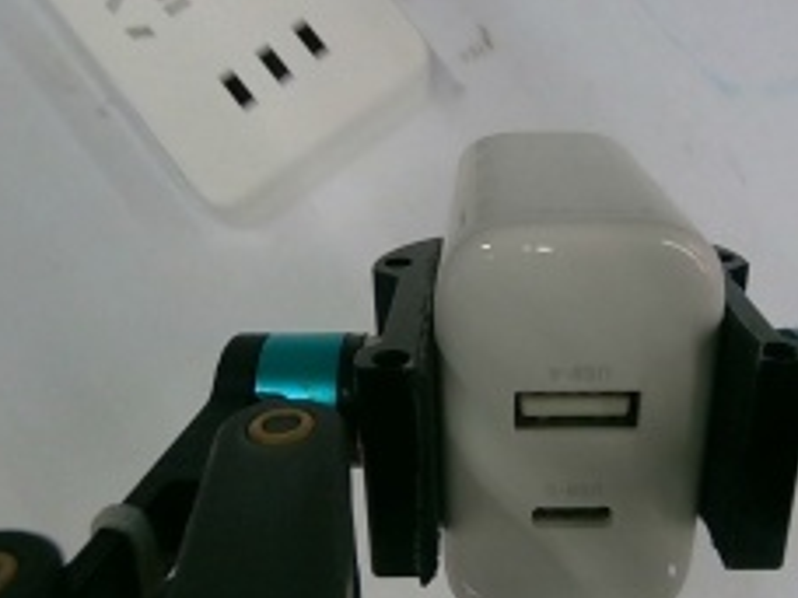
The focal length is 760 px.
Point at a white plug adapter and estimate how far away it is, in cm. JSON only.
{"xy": [579, 295], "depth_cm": 8.3}
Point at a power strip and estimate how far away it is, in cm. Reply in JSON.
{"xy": [250, 40], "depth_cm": 23.9}
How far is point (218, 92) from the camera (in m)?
0.236
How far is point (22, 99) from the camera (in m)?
0.260
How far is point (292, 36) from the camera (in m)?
0.240
